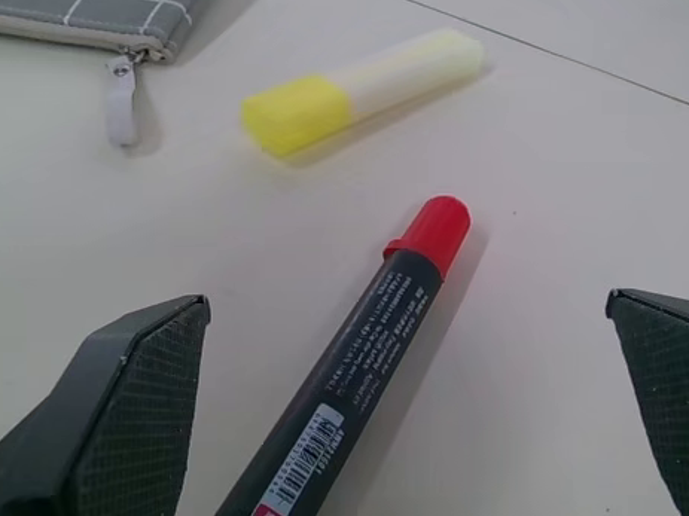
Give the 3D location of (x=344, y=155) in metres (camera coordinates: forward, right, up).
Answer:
(0.228, 0.000, 0.039)

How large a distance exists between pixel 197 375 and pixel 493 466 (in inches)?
3.37

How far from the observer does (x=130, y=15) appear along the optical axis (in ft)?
0.889

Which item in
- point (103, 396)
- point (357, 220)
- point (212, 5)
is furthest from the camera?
point (212, 5)

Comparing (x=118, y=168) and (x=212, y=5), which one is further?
(x=212, y=5)

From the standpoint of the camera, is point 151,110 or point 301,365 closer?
point 301,365

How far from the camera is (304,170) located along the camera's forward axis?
22.1cm

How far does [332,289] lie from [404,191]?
0.171ft

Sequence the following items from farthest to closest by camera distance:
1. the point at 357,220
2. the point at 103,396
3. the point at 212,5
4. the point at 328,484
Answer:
the point at 212,5
the point at 357,220
the point at 328,484
the point at 103,396

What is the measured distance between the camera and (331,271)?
0.190m

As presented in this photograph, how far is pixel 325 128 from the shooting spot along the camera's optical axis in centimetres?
22.9

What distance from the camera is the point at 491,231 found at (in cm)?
20.4

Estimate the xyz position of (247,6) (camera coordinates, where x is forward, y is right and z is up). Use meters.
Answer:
(0.309, -0.050, 0.130)

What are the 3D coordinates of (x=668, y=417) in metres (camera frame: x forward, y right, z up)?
(0.083, 0.047, -0.023)

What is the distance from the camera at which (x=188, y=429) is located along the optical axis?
89mm

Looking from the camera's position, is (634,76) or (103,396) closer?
(103,396)

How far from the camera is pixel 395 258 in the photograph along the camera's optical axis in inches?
6.98

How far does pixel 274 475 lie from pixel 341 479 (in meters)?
0.024

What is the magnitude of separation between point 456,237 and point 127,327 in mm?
130

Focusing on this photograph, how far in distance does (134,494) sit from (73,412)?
1.3cm

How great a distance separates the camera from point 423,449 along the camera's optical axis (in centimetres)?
15.1

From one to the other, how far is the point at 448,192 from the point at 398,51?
0.078 m

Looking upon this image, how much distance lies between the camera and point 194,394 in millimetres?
94
